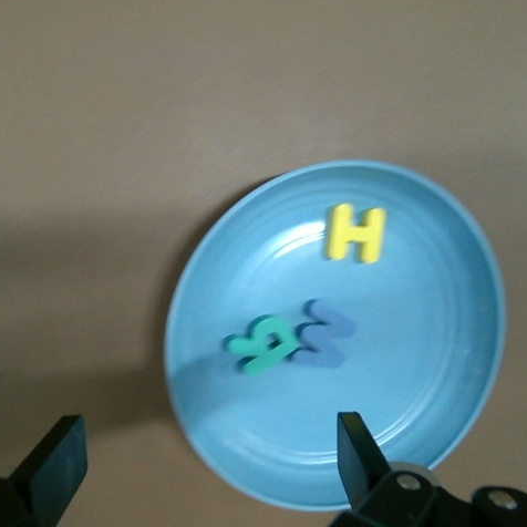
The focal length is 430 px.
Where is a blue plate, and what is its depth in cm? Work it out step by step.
Pixel: (437, 440)
Endpoints: (173, 407), (494, 257)
Size in the image = √((494 - 173)² + (407 - 257)²) = 354 px
Real size ≈ 19.7 cm
Depth = focal length · real size / size in the image = 430 · 19.7 / 354 = 23.9 cm
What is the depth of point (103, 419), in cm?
23.6
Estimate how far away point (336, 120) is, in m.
0.244
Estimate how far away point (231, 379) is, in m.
0.241
